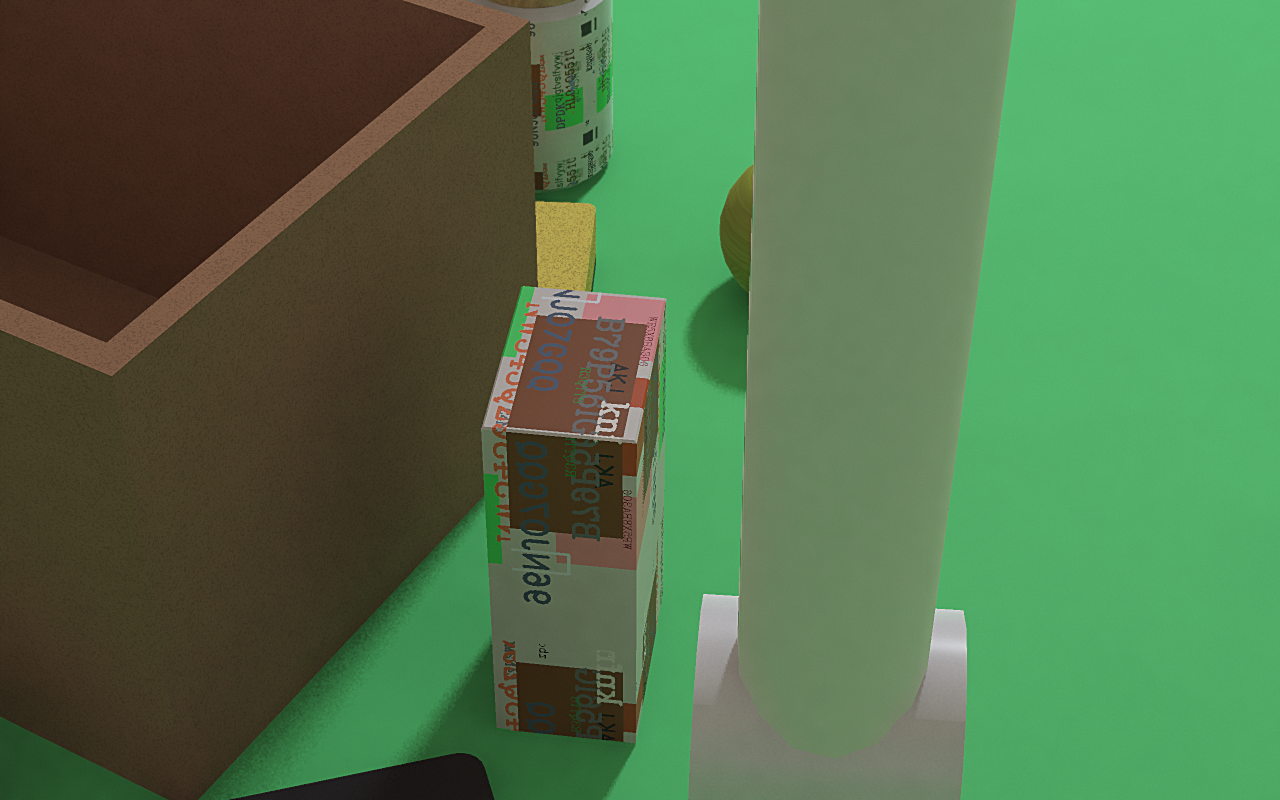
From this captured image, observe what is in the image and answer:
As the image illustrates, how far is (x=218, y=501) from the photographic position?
899mm

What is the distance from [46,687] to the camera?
3.145 feet

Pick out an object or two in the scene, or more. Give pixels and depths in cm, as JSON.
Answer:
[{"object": "box", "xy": [576, 511], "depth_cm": 90.4}]

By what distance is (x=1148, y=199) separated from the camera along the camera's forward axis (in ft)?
4.17

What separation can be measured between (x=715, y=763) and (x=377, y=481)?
0.27 m

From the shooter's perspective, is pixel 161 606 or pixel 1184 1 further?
pixel 1184 1

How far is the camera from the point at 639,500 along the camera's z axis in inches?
35.70

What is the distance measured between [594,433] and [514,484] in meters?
0.04

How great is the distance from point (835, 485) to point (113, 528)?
0.31 metres

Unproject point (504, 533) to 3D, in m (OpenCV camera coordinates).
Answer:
(-0.051, 0.050, 0.916)

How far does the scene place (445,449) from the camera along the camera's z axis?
104.6cm

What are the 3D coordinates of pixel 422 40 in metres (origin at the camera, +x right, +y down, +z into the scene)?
(-0.089, -0.147, 1.004)

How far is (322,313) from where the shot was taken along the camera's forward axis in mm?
919

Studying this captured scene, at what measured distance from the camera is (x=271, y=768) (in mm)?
972

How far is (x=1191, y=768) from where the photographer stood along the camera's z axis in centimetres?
97.3

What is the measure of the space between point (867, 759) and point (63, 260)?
0.60 m

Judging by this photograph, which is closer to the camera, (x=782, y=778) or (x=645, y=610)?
(x=782, y=778)
